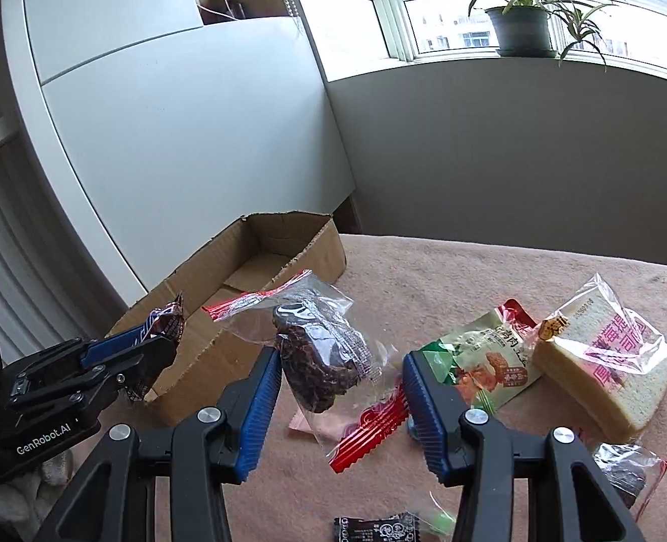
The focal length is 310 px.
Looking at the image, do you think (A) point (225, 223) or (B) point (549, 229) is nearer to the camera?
(A) point (225, 223)

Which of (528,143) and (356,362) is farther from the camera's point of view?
(528,143)

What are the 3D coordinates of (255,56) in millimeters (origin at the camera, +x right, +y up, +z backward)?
(-157, 430, -498)

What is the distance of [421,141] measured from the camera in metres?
0.672

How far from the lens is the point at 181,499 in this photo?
4.5 centimetres

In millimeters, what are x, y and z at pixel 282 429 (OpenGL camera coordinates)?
(-39, -119, -209)

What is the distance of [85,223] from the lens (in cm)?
29.9

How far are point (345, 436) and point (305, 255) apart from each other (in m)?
0.199

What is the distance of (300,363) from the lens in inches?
4.24

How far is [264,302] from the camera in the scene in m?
0.126

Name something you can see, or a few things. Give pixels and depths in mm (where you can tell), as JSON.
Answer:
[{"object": "box", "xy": [217, 341], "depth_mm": 216}, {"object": "green snack pouch", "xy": [488, 362], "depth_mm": 194}, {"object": "wrapped bread slice", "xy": [609, 367]}, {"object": "dark brown pastry", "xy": [322, 356], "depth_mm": 107}]

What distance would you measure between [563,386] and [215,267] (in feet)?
1.292

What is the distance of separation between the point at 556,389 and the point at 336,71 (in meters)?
0.829

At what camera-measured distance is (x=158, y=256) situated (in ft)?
1.334

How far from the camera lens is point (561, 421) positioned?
146 millimetres

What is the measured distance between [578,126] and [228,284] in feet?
2.398

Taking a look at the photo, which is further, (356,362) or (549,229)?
(549,229)

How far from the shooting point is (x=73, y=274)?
37.8cm
